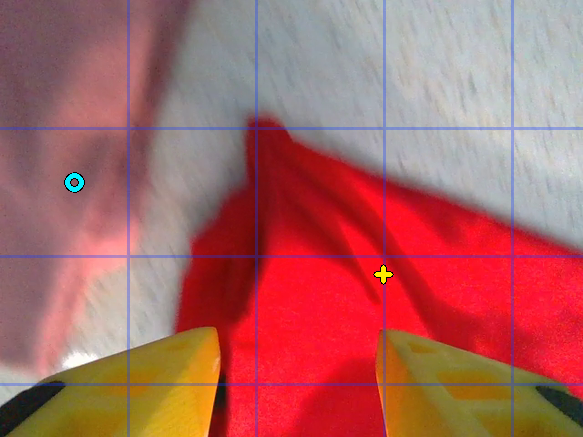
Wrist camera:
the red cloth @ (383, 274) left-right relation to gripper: right
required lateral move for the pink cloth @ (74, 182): left
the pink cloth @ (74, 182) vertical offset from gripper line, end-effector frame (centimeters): 2.7 up
